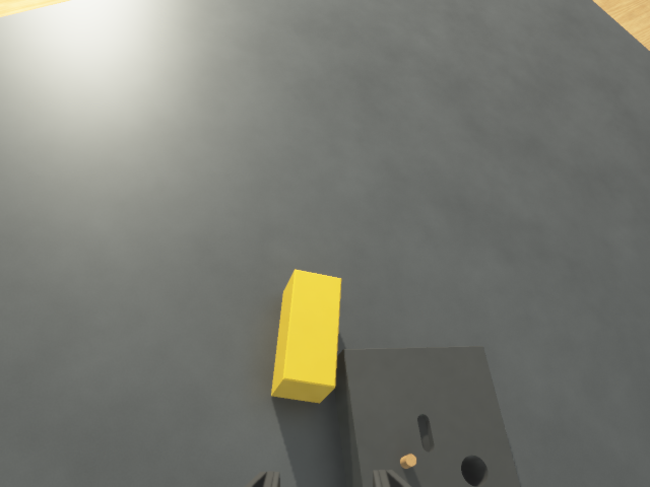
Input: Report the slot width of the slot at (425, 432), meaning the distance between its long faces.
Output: 0.7 centimeters.
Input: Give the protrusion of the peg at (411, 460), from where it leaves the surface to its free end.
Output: 0.8 centimeters.
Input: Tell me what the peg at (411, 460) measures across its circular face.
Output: 0.6 centimeters.
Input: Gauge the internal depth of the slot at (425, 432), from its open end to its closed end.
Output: 0.5 centimeters.
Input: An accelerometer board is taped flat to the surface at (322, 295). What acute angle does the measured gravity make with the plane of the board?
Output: 90°.
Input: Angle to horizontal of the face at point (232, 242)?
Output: 0°.
